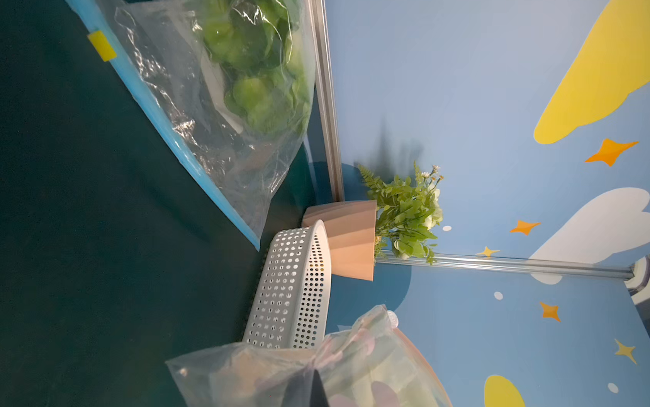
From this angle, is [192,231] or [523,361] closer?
[192,231]

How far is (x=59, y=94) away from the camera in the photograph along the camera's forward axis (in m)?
0.145

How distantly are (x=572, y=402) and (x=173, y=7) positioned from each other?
1078 millimetres

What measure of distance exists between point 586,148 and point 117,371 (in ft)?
2.708

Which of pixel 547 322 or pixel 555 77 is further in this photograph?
pixel 547 322

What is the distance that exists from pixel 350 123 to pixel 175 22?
457 mm

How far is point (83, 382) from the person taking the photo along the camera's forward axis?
5.90 inches

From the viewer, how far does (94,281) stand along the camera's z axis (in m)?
0.160

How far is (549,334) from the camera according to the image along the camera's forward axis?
2.552 ft

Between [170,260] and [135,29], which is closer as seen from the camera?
[135,29]

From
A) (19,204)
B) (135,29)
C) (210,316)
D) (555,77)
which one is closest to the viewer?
(19,204)

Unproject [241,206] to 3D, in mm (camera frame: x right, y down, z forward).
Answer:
(-90, 4, 272)

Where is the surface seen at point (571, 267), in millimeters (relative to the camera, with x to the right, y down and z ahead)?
(769, 189, 868)

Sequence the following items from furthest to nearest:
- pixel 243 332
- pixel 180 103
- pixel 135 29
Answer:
pixel 243 332, pixel 180 103, pixel 135 29

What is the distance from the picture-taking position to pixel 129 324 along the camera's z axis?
185 millimetres

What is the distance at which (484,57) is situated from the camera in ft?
1.598

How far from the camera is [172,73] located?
0.183m

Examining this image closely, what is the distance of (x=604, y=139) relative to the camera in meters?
0.566

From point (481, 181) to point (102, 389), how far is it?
76.8 cm

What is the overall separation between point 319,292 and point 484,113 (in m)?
0.479

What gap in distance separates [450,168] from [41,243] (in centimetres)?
70.8

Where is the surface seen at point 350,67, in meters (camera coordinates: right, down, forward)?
(0.045, -0.237, 0.520)

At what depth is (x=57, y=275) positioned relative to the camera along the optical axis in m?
0.140
